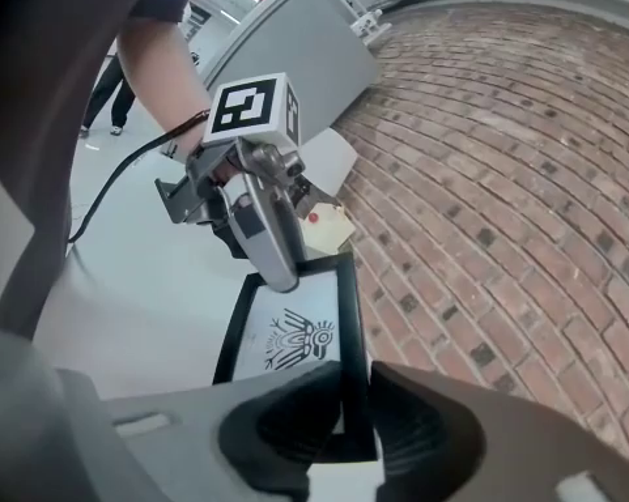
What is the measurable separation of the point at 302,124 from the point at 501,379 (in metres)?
1.06

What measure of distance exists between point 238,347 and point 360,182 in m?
0.66

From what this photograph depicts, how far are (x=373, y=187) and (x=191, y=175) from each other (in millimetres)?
568

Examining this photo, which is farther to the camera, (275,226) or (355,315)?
(275,226)

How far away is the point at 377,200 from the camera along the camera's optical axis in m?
0.59

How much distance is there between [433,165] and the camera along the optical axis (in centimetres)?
47.2

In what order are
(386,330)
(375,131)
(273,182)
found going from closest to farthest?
(273,182) < (386,330) < (375,131)

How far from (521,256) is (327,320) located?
41.6 centimetres

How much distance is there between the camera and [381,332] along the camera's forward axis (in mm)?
456

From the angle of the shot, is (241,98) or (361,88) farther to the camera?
(361,88)

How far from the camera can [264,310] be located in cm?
16.2

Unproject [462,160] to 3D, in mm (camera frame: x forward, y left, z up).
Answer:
(410, -377, 254)

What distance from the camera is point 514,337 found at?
232 mm

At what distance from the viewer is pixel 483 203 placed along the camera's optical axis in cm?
34.7

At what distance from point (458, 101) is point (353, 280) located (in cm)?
73.4

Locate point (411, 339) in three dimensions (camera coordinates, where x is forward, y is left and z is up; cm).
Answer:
(39.2, -21.9, -20.6)

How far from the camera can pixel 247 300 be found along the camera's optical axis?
17.4cm

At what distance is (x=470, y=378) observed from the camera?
0.27 meters

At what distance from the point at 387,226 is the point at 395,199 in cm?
8.9

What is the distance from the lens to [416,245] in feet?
1.49

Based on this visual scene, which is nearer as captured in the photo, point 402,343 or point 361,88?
point 402,343

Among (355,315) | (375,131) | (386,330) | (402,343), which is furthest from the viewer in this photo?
(375,131)

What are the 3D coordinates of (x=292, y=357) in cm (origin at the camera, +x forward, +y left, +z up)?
(13.1, 1.8, -7.5)
